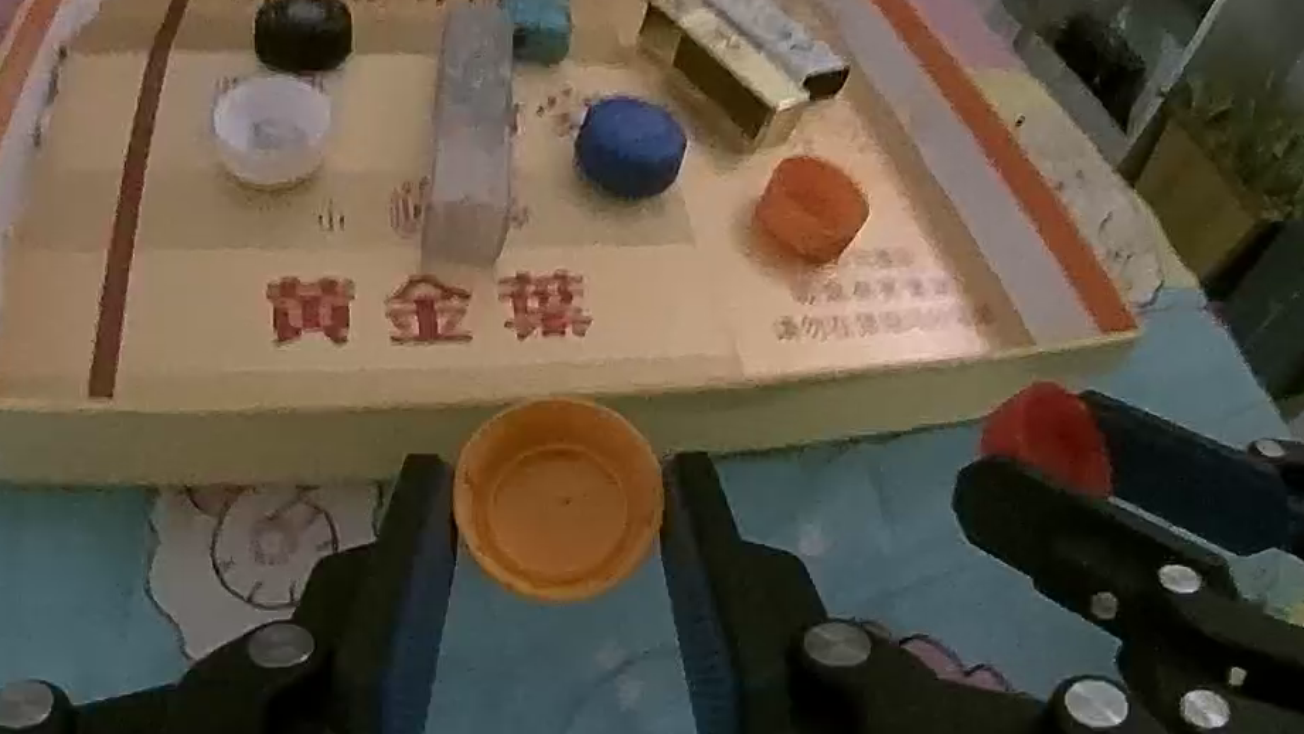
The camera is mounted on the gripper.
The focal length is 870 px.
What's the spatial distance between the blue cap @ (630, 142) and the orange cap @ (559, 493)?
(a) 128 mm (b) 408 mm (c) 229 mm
a
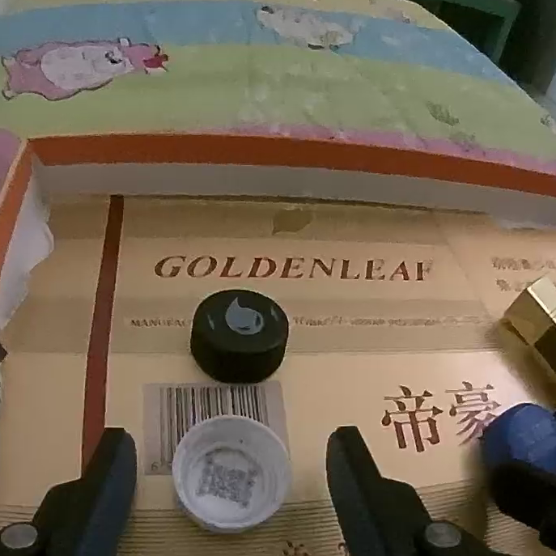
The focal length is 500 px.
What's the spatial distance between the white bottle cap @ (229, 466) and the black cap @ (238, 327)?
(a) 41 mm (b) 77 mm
a
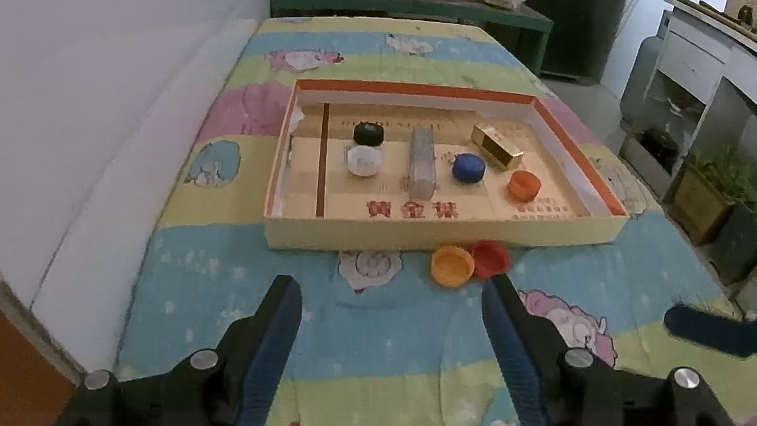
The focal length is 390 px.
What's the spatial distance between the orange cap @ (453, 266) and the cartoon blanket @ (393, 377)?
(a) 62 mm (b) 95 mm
b
